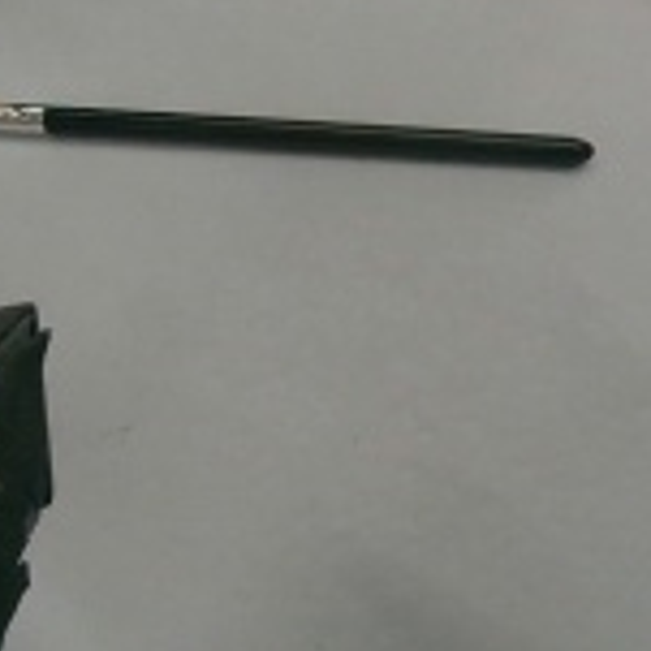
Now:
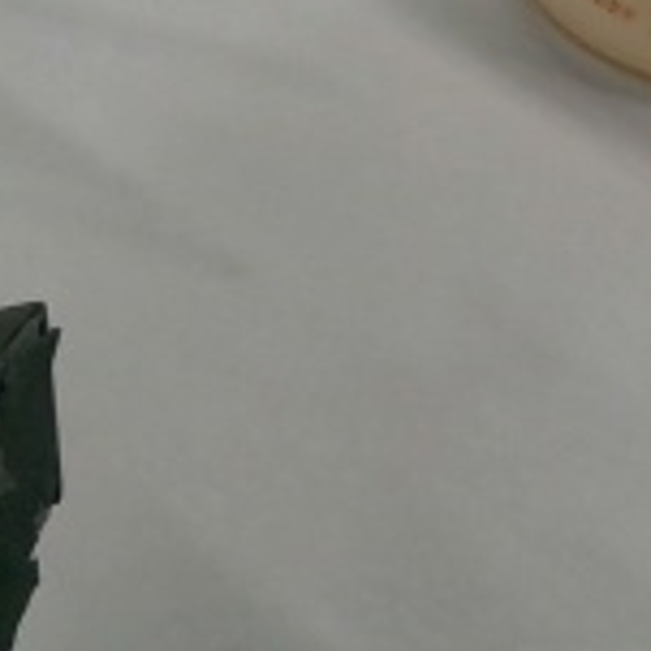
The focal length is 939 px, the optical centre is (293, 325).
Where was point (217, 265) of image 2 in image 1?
[101, 99]
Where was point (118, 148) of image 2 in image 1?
[2, 9]
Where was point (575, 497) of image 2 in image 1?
[472, 266]
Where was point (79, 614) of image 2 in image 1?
out of view
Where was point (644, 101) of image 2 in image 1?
out of view
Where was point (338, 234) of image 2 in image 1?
[222, 57]
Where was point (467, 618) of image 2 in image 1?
[361, 387]
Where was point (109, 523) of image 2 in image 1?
out of view
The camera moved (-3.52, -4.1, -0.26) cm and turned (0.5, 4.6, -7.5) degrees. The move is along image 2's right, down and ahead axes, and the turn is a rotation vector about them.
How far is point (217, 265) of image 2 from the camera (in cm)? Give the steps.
Match in image 1: (101, 99)
Lens distortion: small
Without the rotation = (101, 99) rotated by (-0.5, -4.6, 7.5) degrees = (53, 75)
Disparity in y = 75 − 265 = -190 px
Pixels from centre = 75 − 325 = -250 px
Depth = (focal length × move down − pixels from centre × move ahead) ÷ disparity = (939 × (-4.1) − (-250) × (-0.26)) ÷ (-190) = (-3849.9 − 65) ÷ (-190) = -3914.9 ÷ (-190) = 20.6 cm
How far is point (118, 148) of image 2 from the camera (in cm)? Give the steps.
Match in image 1: (2, 9)
Lens distortion: small
Without the rotation = (2, 9) rotated by (-0.5, -4.6, 7.5) degrees = (-37, -31)
Disparity in y = -31 − 148 = -179 px
Pixels from centre = -31 − 325 = -356 px
Depth = (focal length × move down − pixels from centre × move ahead) ÷ disparity = (939 × (-4.1) − (-356) × (-0.26)) ÷ (-179) = (-3849.9 − 92.56) ÷ (-179) = -3942.46 ÷ (-179) = 22.0 cm
